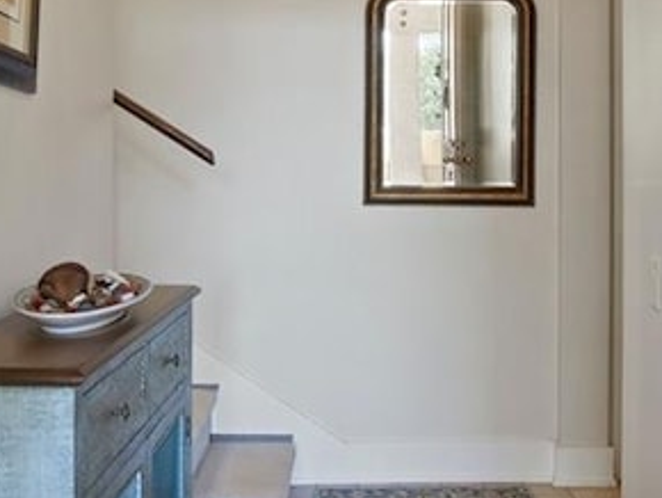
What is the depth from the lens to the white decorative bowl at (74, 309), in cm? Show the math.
Opposite edges: (15, 303), (146, 298)
True size across the line of sight ≈ 24.9 cm
Size in pixels = √((146 − 15)² + (303 − 298)²) = 131 px
Focal length ≈ 1060 px
Distance = focal length × true size / size in pixels = 1060 × 24.9 / 131 = 201.5 cm
